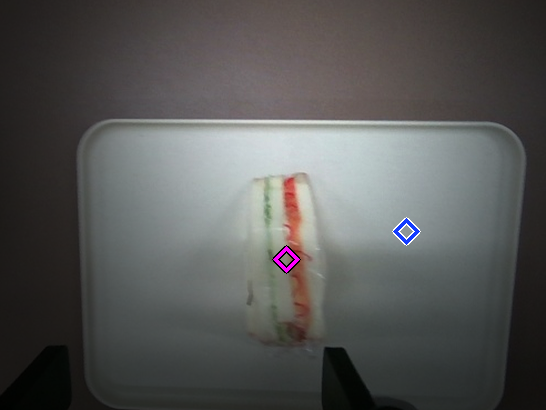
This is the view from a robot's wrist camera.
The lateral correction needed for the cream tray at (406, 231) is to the right.
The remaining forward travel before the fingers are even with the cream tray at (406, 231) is 8.4 inches.
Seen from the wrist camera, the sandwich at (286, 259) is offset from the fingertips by 2.1 inches to the right.
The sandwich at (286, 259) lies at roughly 12.5 inches from the camera.
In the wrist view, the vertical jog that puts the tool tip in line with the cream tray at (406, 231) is 0.1 inches up.
